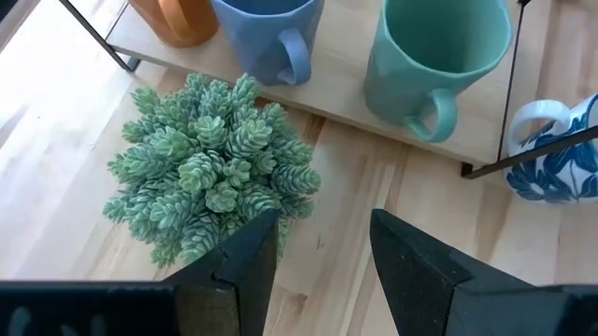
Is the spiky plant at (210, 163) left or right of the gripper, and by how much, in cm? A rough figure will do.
Best guess: 6cm left.

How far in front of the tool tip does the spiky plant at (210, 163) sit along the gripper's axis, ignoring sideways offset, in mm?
Around 68mm forward.

